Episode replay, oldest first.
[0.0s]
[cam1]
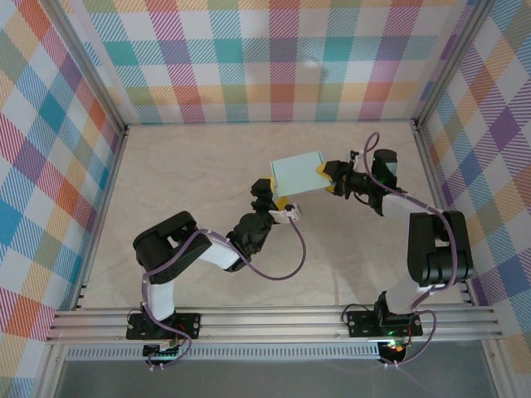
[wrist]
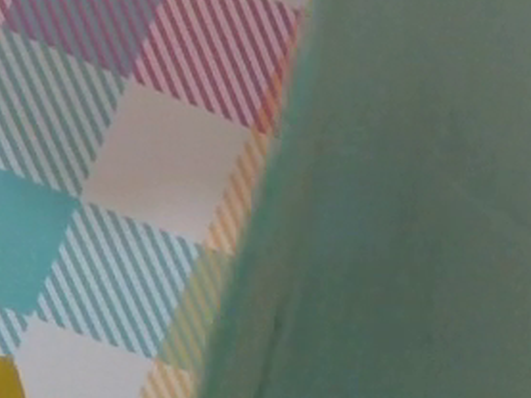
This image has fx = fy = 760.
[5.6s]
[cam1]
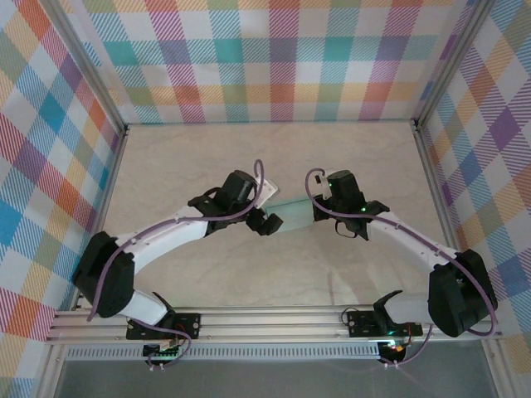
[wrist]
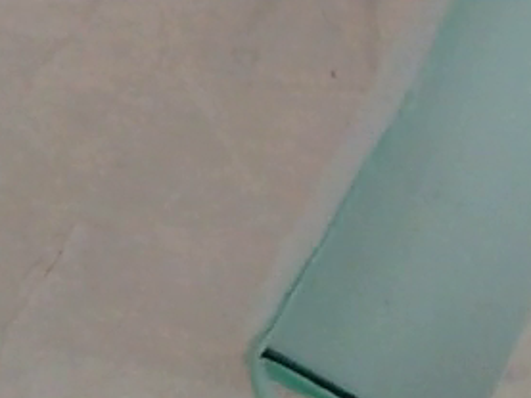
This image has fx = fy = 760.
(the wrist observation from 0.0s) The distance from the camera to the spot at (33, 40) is 509 mm.
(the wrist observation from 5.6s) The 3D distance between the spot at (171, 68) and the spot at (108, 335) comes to 85 mm.
